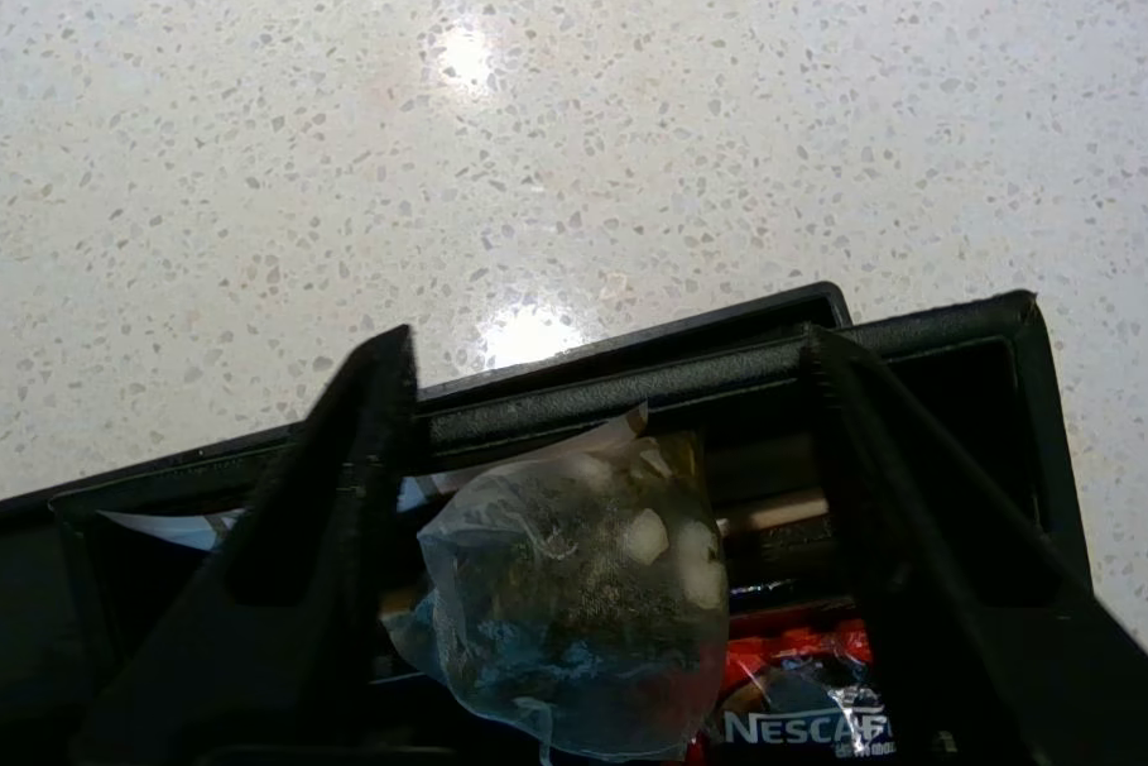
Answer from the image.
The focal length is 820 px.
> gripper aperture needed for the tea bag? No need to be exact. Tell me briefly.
It measures about 5 cm.
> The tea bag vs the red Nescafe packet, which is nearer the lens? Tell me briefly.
Should be the tea bag.
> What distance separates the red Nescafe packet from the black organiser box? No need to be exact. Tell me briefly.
They're about 8 cm apart.
